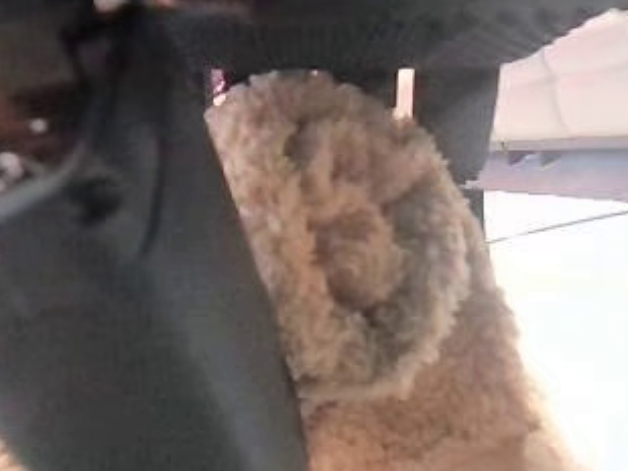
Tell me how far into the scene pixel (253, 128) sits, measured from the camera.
approximately 8.0cm
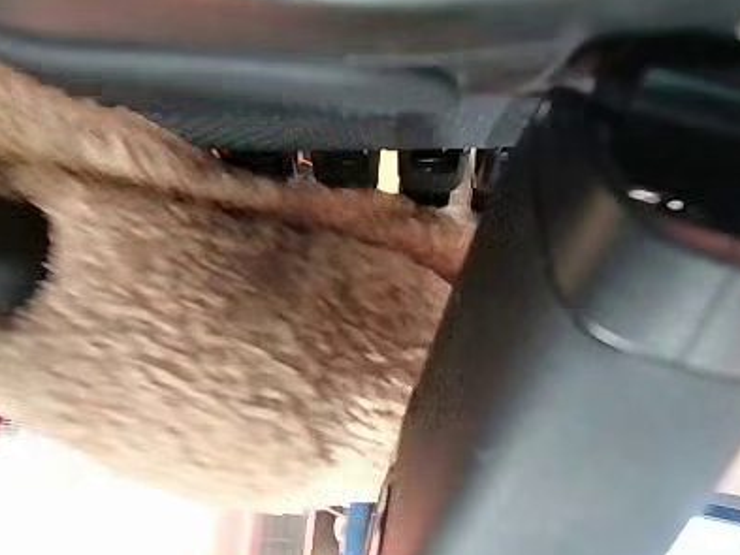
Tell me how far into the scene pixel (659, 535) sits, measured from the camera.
approximately 7.6cm
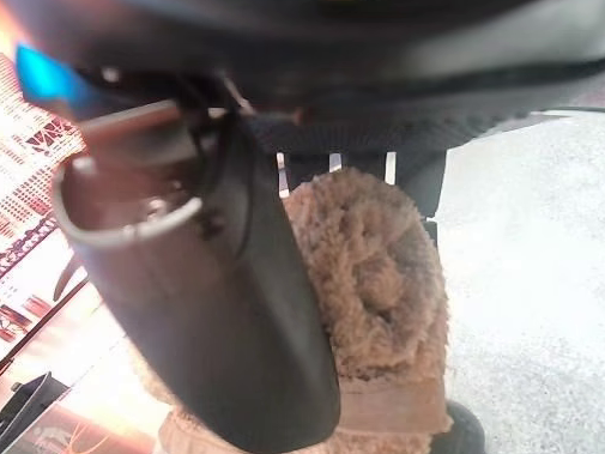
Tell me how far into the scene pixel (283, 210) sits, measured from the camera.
approximately 6.6cm
